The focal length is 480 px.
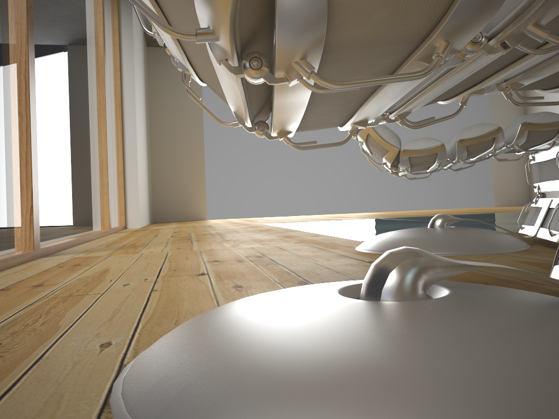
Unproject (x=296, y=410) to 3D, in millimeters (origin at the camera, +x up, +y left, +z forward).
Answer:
(-132, -10, 296)

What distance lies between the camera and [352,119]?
60 centimetres

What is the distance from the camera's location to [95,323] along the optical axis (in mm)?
695

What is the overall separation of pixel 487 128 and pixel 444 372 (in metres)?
1.15

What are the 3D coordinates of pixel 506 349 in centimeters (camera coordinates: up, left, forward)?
(-11, -16, 34)

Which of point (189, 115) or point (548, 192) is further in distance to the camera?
point (548, 192)

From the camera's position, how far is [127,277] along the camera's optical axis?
1.16 metres

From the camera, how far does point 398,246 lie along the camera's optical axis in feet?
4.73

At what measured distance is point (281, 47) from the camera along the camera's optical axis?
0.97 ft

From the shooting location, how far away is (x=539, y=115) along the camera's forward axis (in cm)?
130

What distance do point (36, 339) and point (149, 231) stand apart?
10.6ft

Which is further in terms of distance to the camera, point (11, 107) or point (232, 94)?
point (11, 107)

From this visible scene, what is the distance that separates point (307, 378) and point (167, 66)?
693 centimetres

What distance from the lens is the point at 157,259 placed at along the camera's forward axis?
1.58 meters

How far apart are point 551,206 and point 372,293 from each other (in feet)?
4.12

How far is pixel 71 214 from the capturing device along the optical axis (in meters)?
2.47

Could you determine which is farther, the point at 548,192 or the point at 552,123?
the point at 548,192

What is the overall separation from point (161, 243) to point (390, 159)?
53.3 inches

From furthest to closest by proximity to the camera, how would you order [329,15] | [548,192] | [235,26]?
1. [548,192]
2. [235,26]
3. [329,15]

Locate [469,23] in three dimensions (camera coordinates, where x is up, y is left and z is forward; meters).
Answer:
(0.11, -0.12, 0.30)

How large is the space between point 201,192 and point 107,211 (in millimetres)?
3230

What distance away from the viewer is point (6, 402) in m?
0.41

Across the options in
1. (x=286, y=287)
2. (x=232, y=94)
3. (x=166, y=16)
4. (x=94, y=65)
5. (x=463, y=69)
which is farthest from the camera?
(x=94, y=65)
